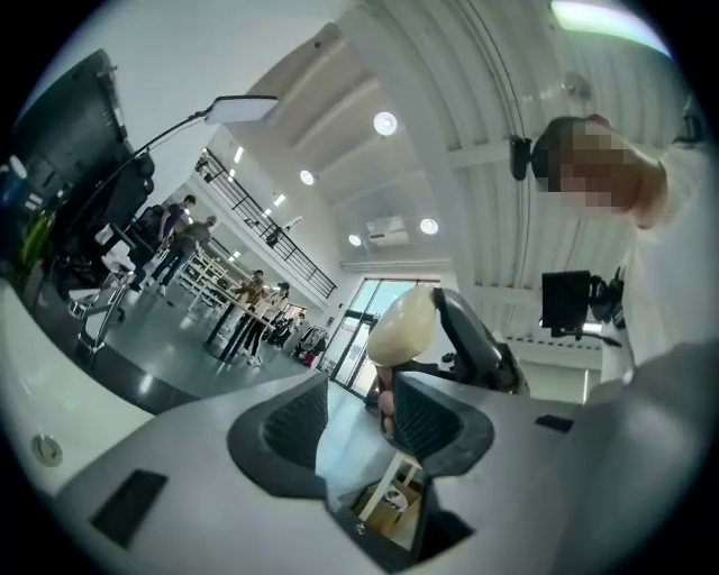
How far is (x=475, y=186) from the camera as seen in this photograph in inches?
51.58

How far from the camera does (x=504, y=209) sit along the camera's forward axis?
1.31 metres

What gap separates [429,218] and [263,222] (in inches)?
211.93

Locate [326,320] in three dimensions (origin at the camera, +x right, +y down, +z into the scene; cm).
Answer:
(-133.9, 122.0, 627.7)

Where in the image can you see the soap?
(408, 327)

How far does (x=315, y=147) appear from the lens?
4523mm

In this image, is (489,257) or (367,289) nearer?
(489,257)

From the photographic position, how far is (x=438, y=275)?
5328 mm

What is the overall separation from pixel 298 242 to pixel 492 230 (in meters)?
5.89

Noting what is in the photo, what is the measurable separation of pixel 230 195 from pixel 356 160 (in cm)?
411.8

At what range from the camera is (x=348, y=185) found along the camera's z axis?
17.094 feet

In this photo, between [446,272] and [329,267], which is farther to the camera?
[329,267]

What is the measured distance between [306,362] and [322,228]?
16.178 feet

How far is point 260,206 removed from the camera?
190.44 inches

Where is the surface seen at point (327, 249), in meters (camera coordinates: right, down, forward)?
(-1.388, -1.568, 6.698)

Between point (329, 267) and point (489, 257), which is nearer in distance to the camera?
point (489, 257)

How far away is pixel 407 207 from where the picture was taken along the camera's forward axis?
4.85 metres

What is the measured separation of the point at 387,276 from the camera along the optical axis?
628.4 centimetres
